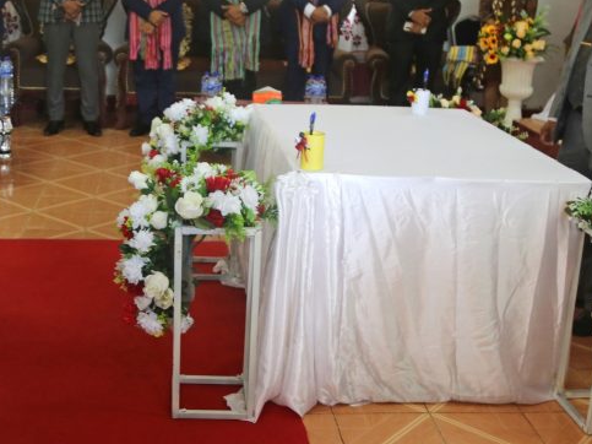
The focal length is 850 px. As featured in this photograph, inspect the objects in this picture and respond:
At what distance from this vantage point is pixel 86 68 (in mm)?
6560

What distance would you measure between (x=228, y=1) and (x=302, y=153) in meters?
4.29

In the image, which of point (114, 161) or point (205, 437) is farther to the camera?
point (114, 161)

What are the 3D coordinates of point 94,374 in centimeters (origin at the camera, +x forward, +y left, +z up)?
(298, 71, -53)

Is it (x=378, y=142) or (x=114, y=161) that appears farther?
(x=114, y=161)

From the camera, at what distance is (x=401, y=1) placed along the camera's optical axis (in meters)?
7.04

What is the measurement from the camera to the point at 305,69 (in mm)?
6964

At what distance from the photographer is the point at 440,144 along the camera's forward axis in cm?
322

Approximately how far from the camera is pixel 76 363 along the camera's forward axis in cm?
304

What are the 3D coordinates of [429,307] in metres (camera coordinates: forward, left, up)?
(2.86, -0.43, -0.27)

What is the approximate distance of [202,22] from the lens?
7069 millimetres

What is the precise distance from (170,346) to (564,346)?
1414 millimetres

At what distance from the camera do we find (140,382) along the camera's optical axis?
2.96 metres

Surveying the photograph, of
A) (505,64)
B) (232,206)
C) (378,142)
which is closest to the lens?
(232,206)

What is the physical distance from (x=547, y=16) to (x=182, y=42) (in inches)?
141

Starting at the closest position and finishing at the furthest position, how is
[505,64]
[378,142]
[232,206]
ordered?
1. [232,206]
2. [378,142]
3. [505,64]

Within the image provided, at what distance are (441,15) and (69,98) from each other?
3189 mm

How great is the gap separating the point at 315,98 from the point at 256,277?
4100 millimetres

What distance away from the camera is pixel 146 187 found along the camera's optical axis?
8.85 ft

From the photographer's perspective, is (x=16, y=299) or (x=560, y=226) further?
(x=16, y=299)

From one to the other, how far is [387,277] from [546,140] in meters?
1.45

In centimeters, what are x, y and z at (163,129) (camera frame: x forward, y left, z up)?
(337, 53, 37)

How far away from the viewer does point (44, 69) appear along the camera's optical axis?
22.2 ft
